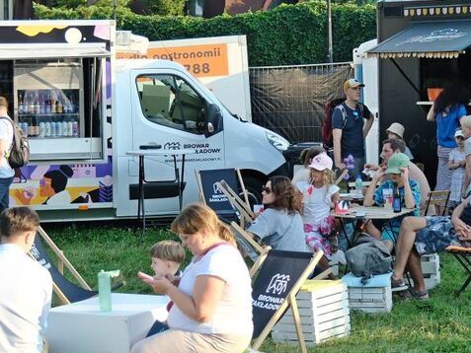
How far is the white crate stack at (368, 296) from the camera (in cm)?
891.4
